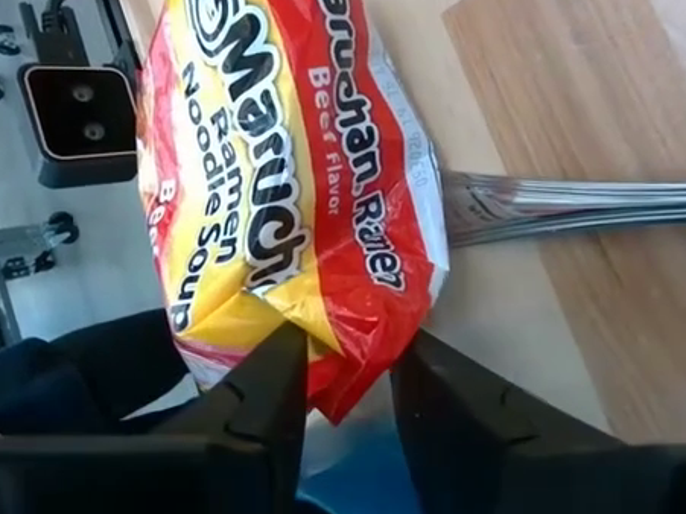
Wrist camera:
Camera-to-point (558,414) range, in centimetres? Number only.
6.7
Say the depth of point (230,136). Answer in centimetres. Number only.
11.1
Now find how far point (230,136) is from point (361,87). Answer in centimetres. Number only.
3.1
